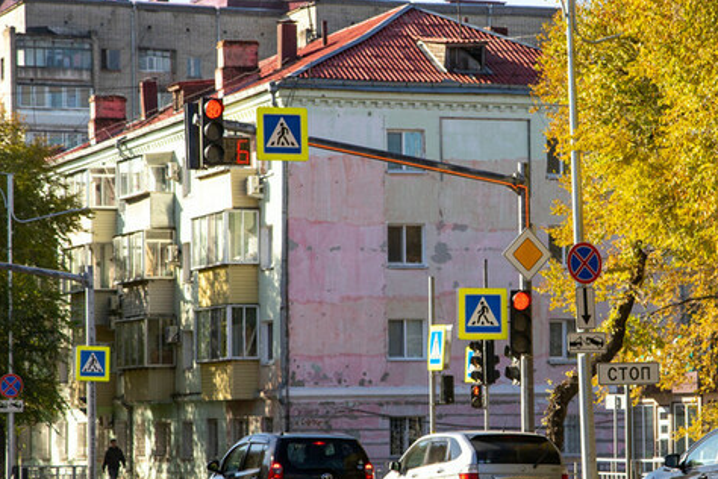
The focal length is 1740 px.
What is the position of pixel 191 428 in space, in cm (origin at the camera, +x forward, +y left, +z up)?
(6243, 594, -671)

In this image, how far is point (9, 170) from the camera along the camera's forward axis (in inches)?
2536

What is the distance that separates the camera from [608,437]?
60483 millimetres

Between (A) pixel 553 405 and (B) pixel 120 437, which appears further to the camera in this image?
(B) pixel 120 437

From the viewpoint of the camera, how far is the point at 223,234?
59.9 metres

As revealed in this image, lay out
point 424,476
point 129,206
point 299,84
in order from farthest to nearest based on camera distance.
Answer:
point 129,206, point 299,84, point 424,476

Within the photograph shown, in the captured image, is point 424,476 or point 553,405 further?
point 553,405

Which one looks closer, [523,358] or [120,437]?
[523,358]

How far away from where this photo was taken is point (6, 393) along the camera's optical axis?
5549 centimetres

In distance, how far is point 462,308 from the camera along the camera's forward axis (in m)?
31.4

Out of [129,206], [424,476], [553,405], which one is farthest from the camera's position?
[129,206]

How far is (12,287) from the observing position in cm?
6287

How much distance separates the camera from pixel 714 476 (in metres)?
20.7

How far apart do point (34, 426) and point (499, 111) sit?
29.2 metres

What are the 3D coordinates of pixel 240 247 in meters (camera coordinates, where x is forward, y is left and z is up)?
(59.42, 4.01, -0.29)

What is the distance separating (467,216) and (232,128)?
1385 inches

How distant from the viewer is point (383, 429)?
57.4 metres

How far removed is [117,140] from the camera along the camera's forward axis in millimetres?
69466

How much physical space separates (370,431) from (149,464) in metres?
12.1

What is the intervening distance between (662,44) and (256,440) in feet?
30.5

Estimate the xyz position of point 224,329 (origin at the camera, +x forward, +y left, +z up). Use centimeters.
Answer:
(5893, 449, -303)

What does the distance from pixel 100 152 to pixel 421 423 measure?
69.5 ft

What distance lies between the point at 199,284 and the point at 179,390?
4.28 m
